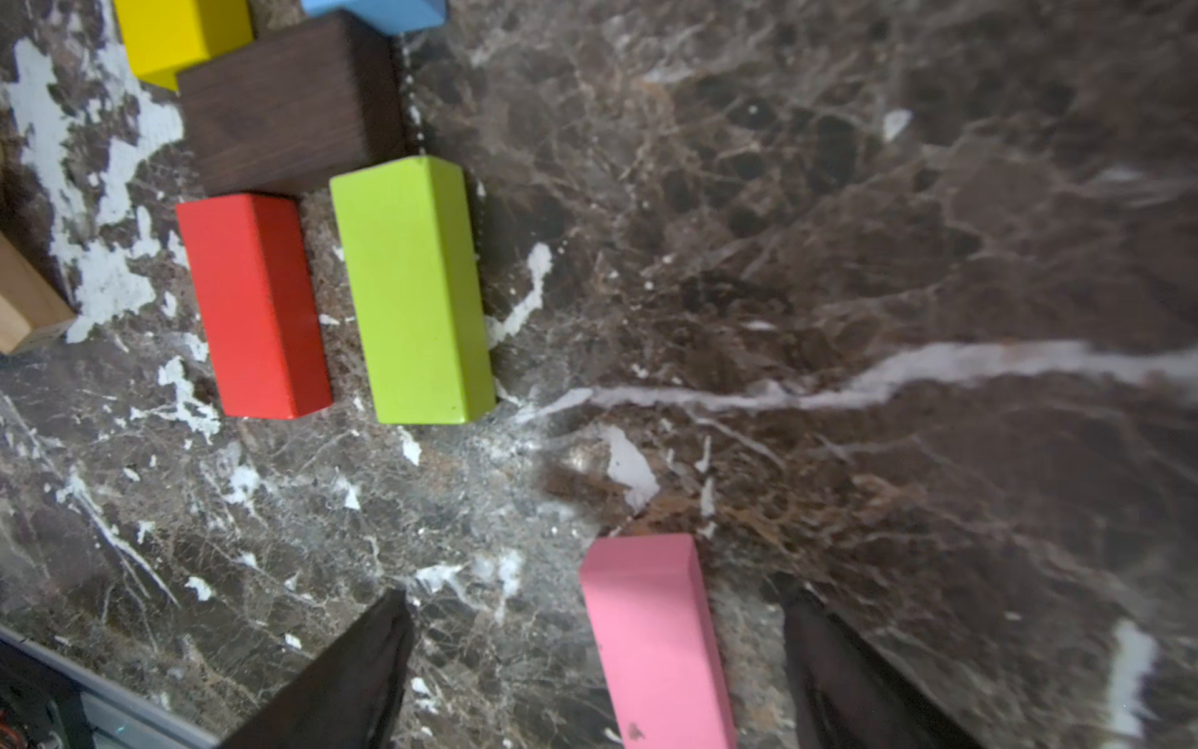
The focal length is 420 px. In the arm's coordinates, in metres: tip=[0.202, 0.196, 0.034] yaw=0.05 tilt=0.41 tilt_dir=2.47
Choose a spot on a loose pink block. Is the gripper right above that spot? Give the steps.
Loose pink block: pixel (648, 635)
Spot straight below the gripper: (611, 583)
Error right in the picture: about 0.009 m
Error up in the picture: about -0.012 m
Picture right, in the arm's axes = (cos(yaw), sin(yaw)) = (cos(0.05), sin(0.05)) = (0.999, 0.050)
Picture up, in the arm's axes = (-sin(yaw), cos(yaw)) = (-0.050, 0.999)
Move = error right * picture right + error up * picture up = 0.009 * (0.999, 0.050) + (-0.012) * (-0.050, 0.999) = (0.010, -0.012) m
Target = tip + move = (0.202, 0.196) + (0.010, -0.012) = (0.212, 0.184) m
Length of the move = sqrt(0.010^2 + (-0.012)^2) = 0.016 m
Lined up (within 0.02 m)? 0.016 < 0.02, so yes
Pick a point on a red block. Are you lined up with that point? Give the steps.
Red block: pixel (251, 304)
Spot straight below the gripper: (611, 583)
Error right in the picture: about -0.106 m
Error up in the picture: about 0.063 m
Picture right, in the arm's axes = (cos(yaw), sin(yaw)) = (cos(0.05), sin(0.05)) = (0.999, 0.050)
Picture up, in the arm's axes = (-sin(yaw), cos(yaw)) = (-0.050, 0.999)
Move = error right * picture right + error up * picture up = -0.106 * (0.999, 0.050) + 0.063 * (-0.050, 0.999) = (-0.109, 0.058) m
Target = tip + move = (0.202, 0.196) + (-0.109, 0.058) = (0.093, 0.254) m
Length of the move = sqrt((-0.109)^2 + 0.058^2) = 0.123 m
Lined up (within 0.02 m)? 0.123 >= 0.02, so no
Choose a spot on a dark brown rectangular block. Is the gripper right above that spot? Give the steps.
Dark brown rectangular block: pixel (291, 103)
Spot straight below the gripper: (611, 583)
Error right in the picture: about -0.080 m
Error up in the picture: about 0.109 m
Picture right, in the arm's axes = (cos(yaw), sin(yaw)) = (cos(0.05), sin(0.05)) = (0.999, 0.050)
Picture up, in the arm's axes = (-sin(yaw), cos(yaw)) = (-0.050, 0.999)
Move = error right * picture right + error up * picture up = -0.080 * (0.999, 0.050) + 0.109 * (-0.050, 0.999) = (-0.085, 0.105) m
Target = tip + move = (0.202, 0.196) + (-0.085, 0.105) = (0.117, 0.301) m
Length of the move = sqrt((-0.085)^2 + 0.105^2) = 0.135 m
Lined up (within 0.02 m)? 0.135 >= 0.02, so no
